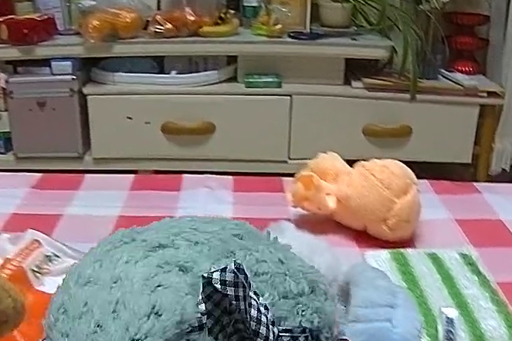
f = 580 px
Q: If I'm looking into the lens and want the light blue plush at pixel (376, 308) moved next to the green-striped cloth pack at pixel (453, 305), do I move it to my left or right?
A: left
Q: Imagine showing someone this image flipped left-to-right; which object would they see farther right, the light blue plush at pixel (376, 308) or the checked bow at pixel (236, 319)?
A: the checked bow
Q: Always grabbing the rightmost remaining item in view, which of the orange plush at pixel (364, 197) or the green-striped cloth pack at pixel (453, 305) gets picked second?
A: the orange plush
Q: If the camera fired its flash, would the green-striped cloth pack at pixel (453, 305) catch less of that light than the checked bow at pixel (236, 319)?
A: yes
Q: Suppose a person claims the checked bow at pixel (236, 319) is closer to the lens than the green-striped cloth pack at pixel (453, 305). Is that person wrong or right?
A: right
Q: After swapping the positions of the checked bow at pixel (236, 319) and the orange plush at pixel (364, 197) in an editor, which side of the orange plush at pixel (364, 197) is the checked bow at pixel (236, 319) on, right or left?
A: right
